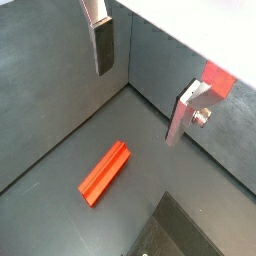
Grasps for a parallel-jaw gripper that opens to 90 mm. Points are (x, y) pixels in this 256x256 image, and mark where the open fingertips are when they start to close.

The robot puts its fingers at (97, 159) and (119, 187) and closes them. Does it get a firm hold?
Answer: Yes

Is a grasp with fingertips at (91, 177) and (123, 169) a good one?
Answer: No

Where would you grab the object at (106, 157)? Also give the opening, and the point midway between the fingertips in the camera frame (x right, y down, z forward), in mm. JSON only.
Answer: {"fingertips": [[96, 162], [117, 187]], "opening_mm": 56, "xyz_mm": [-34, 63, 293]}

